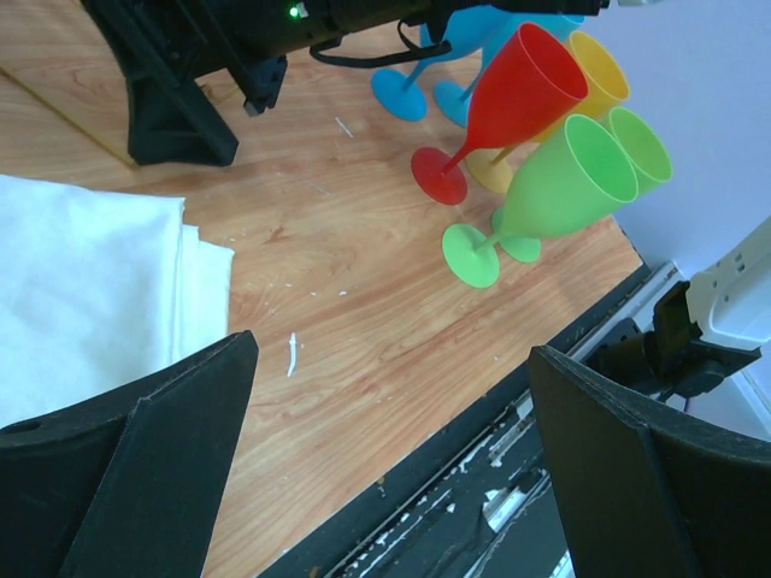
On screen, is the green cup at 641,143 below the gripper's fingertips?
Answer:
No
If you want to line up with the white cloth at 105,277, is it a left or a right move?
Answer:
Left
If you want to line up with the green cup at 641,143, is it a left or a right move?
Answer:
Right
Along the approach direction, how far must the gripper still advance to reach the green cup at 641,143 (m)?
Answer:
0.319 m
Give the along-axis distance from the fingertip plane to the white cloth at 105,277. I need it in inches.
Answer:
4.1 in
